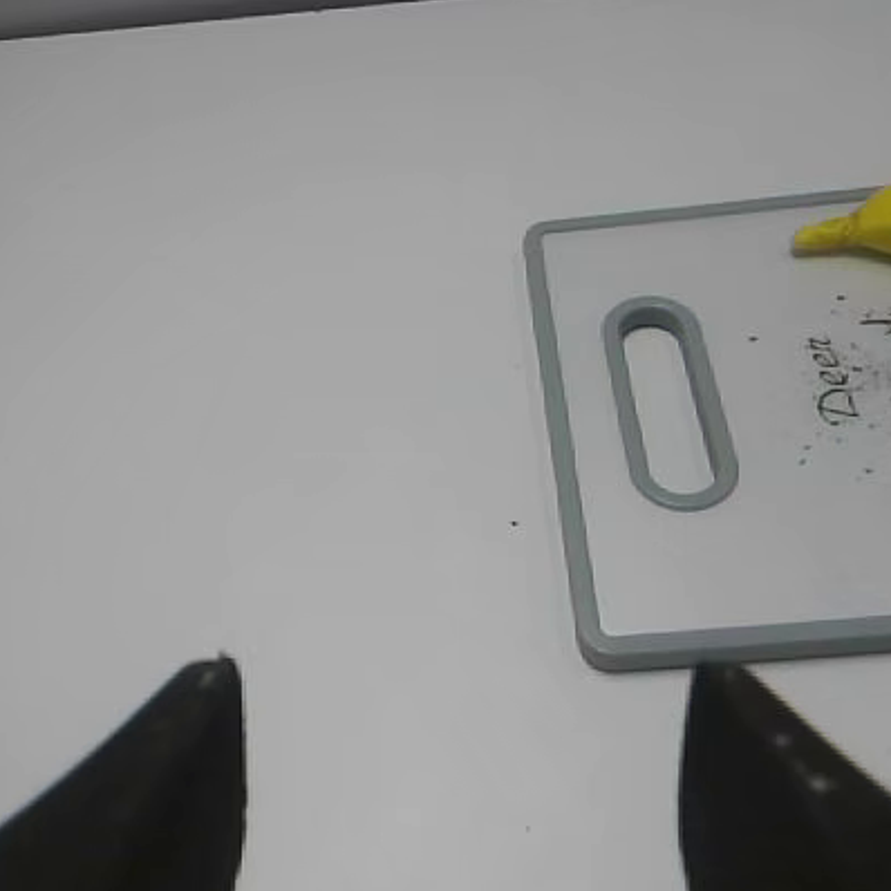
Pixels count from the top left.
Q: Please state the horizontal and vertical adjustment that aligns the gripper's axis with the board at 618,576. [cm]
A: Right 5.8 cm and down 10.4 cm
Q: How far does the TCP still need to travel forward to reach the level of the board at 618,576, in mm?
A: 247 mm
